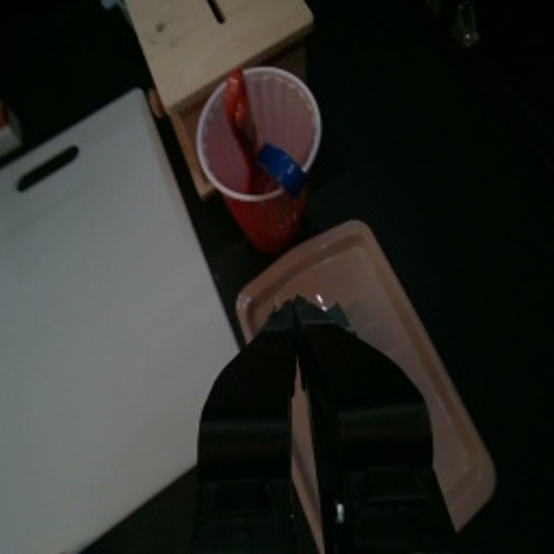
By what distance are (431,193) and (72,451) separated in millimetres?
411

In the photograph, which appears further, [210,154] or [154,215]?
[154,215]

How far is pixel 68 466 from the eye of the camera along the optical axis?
31.3 centimetres

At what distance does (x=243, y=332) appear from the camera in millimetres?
333

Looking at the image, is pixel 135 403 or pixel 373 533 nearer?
pixel 373 533

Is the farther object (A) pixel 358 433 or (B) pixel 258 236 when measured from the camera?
(B) pixel 258 236

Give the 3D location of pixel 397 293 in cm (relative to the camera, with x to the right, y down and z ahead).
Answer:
(11.3, 1.1, 32.4)

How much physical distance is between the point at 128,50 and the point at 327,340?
1.759ft

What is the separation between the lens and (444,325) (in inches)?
12.48

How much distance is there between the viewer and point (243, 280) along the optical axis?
14.18 inches

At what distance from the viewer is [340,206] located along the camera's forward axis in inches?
14.64

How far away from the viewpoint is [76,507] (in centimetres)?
30.0

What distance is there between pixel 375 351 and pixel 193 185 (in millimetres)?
353

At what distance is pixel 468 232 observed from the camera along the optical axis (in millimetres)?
345

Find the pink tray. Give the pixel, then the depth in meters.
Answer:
[392,304], 0.328 meters

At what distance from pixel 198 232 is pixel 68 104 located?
0.269 metres

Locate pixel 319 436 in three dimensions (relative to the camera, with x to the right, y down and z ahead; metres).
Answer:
(0.013, 0.039, 0.110)

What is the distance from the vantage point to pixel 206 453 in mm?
70
